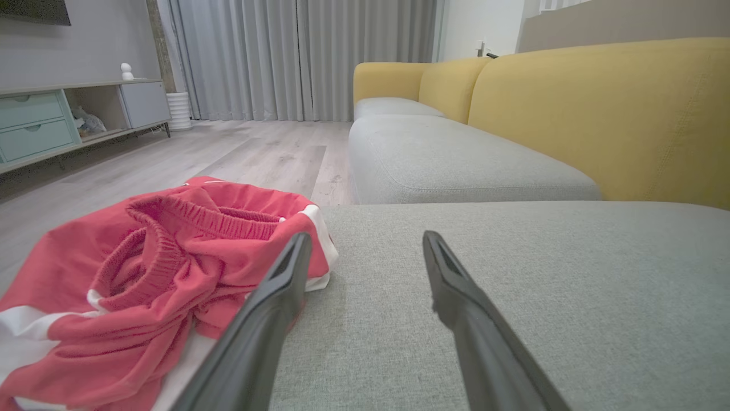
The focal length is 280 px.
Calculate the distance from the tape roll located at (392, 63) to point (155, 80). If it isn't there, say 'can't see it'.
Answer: can't see it
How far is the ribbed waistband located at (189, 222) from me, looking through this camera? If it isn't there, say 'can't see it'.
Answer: 7.4 inches.
